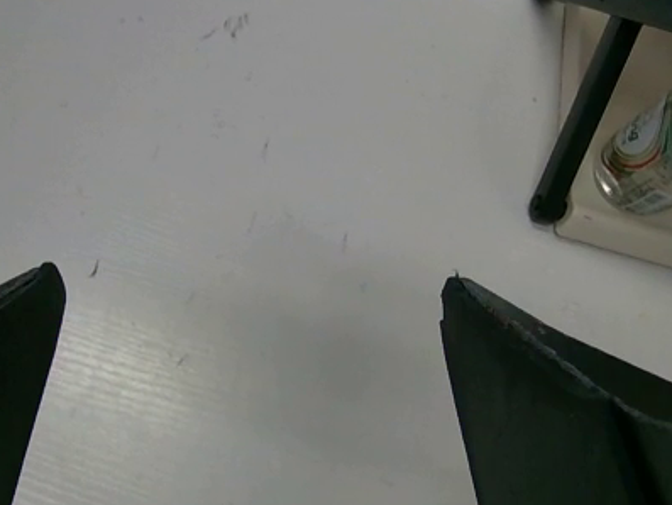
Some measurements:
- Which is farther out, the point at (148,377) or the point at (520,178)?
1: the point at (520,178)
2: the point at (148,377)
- 1
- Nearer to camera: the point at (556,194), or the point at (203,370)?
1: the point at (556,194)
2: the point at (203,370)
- 2
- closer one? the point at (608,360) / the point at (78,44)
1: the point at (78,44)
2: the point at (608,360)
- 2
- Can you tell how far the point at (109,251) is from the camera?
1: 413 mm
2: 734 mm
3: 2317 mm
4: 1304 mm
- 1
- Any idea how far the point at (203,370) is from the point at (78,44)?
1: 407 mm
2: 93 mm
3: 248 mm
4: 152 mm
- 3
